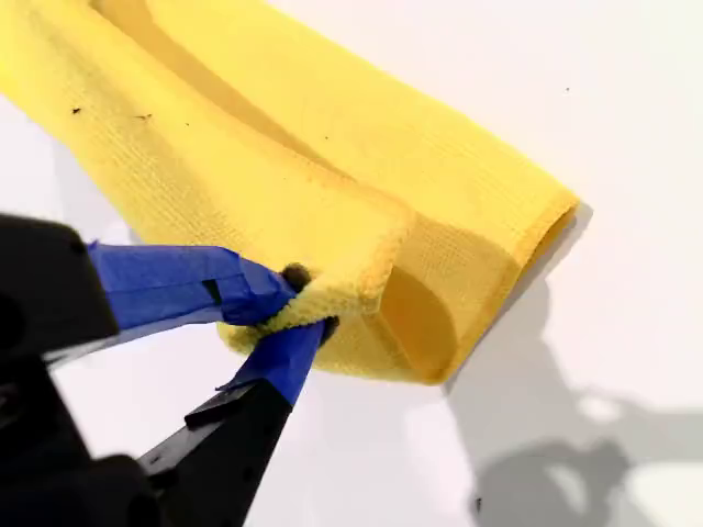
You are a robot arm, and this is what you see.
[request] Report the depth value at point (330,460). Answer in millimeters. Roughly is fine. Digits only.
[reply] 200
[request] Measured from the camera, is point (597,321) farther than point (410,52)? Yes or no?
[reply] no
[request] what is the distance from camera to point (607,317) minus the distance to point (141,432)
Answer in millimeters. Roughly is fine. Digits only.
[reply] -163
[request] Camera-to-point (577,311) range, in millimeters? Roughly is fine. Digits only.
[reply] 163
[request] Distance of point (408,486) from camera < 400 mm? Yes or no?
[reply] yes
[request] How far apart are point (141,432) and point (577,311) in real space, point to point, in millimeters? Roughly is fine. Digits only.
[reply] 281
